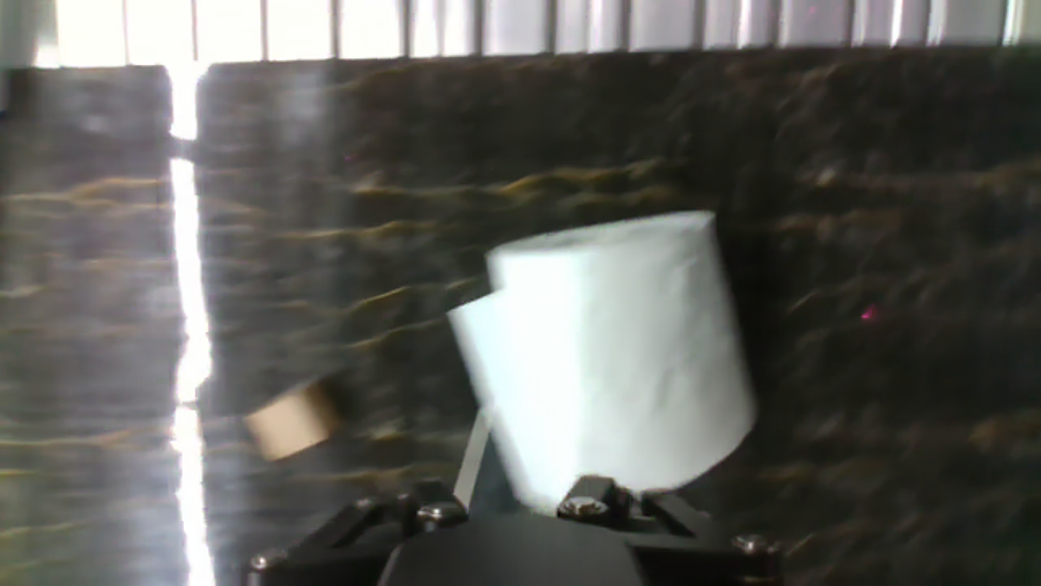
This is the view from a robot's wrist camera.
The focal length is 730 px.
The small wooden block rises 31 millimeters from the tabletop.
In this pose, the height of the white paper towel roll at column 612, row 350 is 86 millimeters.
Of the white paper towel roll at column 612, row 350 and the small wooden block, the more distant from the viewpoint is the small wooden block.
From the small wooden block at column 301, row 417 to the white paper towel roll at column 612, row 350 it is 186 millimeters.
